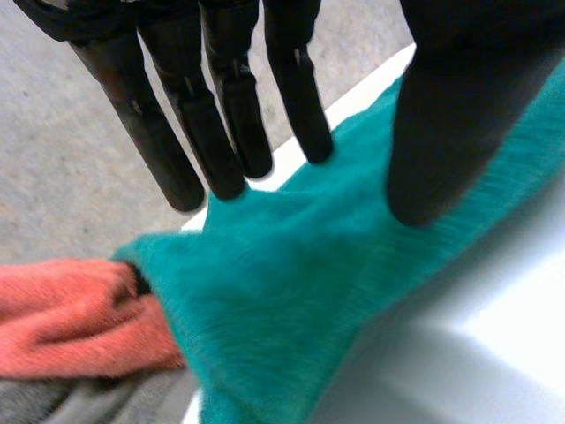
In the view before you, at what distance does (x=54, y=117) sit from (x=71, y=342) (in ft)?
1.629

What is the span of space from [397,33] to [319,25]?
0.254 metres

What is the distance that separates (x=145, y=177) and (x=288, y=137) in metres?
0.313

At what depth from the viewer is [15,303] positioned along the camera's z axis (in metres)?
0.203

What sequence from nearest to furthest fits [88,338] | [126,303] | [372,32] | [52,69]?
[88,338] < [126,303] < [52,69] < [372,32]

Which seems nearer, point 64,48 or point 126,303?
point 126,303

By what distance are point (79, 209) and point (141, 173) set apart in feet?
0.385

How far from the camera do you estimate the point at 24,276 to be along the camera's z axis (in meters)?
0.213

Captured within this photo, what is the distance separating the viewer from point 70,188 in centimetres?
57.0

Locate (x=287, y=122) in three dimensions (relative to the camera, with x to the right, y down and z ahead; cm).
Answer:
(0.9, -20.3, 76.0)

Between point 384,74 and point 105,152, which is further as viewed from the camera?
point 384,74

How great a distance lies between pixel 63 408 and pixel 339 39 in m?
0.859

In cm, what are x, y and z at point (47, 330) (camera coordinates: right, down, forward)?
(-13.1, 6.4, 19.0)

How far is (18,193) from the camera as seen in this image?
1.762 ft

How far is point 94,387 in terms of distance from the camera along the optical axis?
0.202 metres

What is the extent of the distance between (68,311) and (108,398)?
0.055 meters

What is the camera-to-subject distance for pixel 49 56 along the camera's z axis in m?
0.548

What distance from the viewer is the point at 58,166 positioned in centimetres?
56.1

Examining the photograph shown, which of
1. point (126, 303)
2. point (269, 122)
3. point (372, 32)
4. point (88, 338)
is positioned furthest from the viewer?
point (372, 32)

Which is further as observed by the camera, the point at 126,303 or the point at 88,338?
the point at 126,303

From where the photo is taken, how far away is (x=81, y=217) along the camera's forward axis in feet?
1.902

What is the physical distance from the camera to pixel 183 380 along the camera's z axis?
0.215 m

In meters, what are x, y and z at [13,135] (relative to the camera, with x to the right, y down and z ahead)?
(-0.417, -0.123, 0.531)
